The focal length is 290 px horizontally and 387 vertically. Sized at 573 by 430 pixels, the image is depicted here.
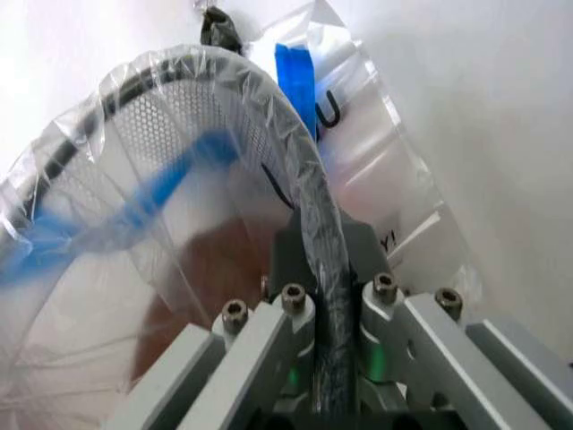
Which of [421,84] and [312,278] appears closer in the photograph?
[312,278]

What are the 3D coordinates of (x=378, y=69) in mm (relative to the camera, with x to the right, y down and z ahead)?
(121, -142, 372)

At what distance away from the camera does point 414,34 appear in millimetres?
356

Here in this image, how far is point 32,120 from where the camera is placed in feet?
1.704

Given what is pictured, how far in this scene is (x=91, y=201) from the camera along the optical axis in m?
0.175

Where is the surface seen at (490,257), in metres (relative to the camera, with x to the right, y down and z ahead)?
(0.277, 0.040, 0.388)

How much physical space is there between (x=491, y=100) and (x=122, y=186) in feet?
1.321

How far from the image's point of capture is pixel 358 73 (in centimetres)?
33.1

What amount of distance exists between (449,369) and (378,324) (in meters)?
0.026

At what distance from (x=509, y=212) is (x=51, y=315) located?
479 millimetres

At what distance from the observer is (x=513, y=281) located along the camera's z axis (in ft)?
1.274

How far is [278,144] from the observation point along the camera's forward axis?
0.116m

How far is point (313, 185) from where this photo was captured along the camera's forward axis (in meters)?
0.106

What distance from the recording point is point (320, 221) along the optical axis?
0.335ft

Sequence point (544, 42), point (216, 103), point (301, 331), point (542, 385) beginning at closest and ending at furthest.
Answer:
point (542, 385)
point (301, 331)
point (216, 103)
point (544, 42)

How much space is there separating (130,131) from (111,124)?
10 mm

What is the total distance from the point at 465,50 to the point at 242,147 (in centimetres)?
33.3

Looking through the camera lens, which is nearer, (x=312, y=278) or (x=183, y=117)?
(x=312, y=278)

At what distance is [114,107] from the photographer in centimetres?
15.6

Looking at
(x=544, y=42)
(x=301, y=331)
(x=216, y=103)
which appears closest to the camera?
(x=301, y=331)

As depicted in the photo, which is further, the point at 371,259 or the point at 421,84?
the point at 421,84

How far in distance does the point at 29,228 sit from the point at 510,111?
47.0cm

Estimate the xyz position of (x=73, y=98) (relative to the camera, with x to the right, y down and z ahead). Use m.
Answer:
(-0.356, -0.151, 0.490)
